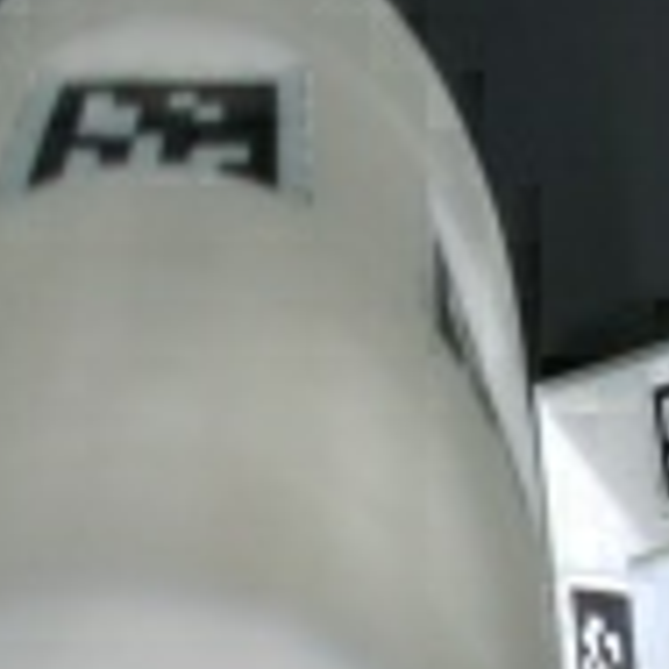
far object the surface at [615, 295] vs the surface at [117, 658]: the surface at [615, 295]
depth diff the surface at [601, 110] - the surface at [60, 658]: 0.243 metres
the surface at [459, 53] observed depth: 0.318 metres
the surface at [523, 74] distance to camera: 0.318 metres
